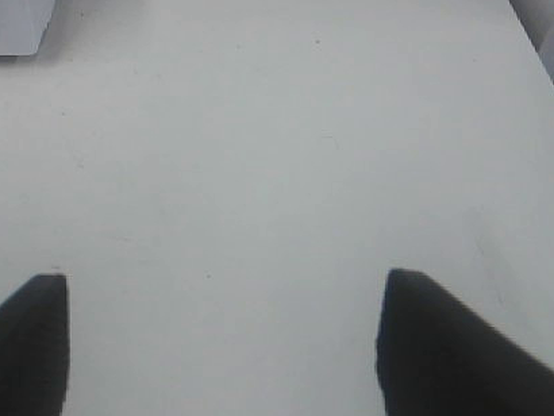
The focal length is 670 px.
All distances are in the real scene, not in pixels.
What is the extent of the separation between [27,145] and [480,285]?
31.2 centimetres

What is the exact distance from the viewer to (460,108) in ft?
1.695

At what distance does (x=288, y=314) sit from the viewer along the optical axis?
1.309 ft

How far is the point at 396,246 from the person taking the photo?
434 millimetres

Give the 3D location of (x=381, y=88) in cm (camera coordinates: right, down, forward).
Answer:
(8.1, -9.3, 52.5)

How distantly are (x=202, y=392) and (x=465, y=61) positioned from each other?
343mm

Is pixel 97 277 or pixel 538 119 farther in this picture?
pixel 538 119

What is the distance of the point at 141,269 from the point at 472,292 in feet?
0.648

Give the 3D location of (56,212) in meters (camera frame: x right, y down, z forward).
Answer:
(-0.143, 0.003, 0.431)

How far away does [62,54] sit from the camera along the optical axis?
0.524m

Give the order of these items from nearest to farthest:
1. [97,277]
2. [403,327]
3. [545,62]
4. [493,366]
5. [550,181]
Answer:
[493,366]
[403,327]
[97,277]
[550,181]
[545,62]

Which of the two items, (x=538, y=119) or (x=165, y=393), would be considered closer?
(x=165, y=393)

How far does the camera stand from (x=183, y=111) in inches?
19.46

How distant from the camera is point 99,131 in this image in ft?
1.561

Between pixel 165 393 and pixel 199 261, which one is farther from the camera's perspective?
pixel 199 261

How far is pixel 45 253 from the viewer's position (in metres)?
0.412

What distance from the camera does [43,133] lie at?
1.547ft

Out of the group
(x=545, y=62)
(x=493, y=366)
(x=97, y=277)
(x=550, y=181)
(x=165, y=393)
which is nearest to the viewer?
(x=493, y=366)

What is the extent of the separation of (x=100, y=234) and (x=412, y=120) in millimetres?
241

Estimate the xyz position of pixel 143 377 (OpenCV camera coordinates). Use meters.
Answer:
(-0.072, 0.091, 0.369)

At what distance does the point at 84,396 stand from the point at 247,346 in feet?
0.299

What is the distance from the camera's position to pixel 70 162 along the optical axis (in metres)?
0.457

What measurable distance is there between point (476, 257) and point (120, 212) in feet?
0.738
